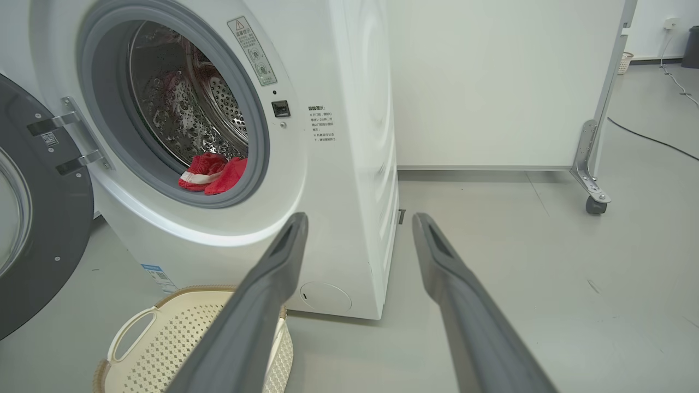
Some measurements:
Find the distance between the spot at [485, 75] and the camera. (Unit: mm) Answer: 778 millimetres
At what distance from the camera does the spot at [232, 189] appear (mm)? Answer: 460 millimetres
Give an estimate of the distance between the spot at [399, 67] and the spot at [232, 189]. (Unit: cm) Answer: 65.6 centimetres
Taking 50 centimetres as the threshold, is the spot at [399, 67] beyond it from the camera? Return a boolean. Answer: true
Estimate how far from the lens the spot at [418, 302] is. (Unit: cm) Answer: 62.2 centimetres
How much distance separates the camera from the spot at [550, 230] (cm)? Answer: 74.7 centimetres
